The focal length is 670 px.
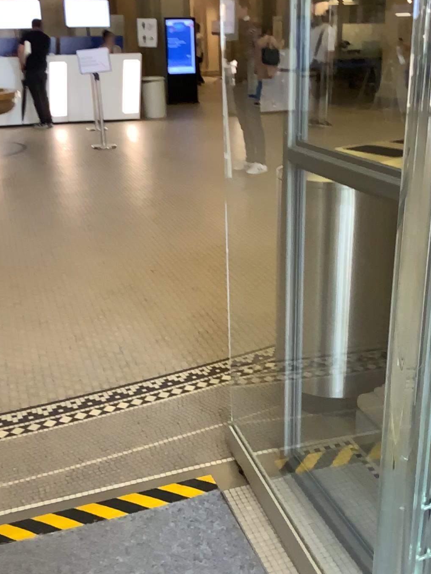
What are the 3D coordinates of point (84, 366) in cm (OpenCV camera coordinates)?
(-63, 39, 326)

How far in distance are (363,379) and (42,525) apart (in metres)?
1.33

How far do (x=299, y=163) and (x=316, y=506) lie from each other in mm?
1132

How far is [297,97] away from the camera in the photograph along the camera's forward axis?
2.05 meters

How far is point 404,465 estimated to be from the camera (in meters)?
1.21

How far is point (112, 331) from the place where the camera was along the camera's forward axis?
3639 millimetres

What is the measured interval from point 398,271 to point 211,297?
296cm

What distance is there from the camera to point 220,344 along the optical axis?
3.46m

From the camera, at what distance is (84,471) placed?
2.47m

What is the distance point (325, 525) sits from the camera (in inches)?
84.4

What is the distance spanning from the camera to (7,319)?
12.6 ft

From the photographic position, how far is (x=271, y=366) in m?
3.23

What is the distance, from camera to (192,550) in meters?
2.05

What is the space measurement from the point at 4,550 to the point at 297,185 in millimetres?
1463

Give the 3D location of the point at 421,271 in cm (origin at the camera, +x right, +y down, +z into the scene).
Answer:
(33, -2, 109)

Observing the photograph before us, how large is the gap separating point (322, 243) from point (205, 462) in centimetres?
92

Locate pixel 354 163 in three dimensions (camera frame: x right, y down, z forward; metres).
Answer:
(0.36, -0.32, 1.73)
